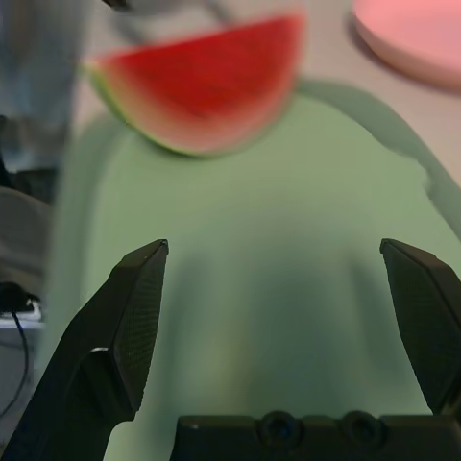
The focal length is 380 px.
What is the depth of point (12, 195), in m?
0.364
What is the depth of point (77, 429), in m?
0.072
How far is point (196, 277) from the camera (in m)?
0.179
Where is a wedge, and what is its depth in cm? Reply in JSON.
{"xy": [202, 86], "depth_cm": 20.6}
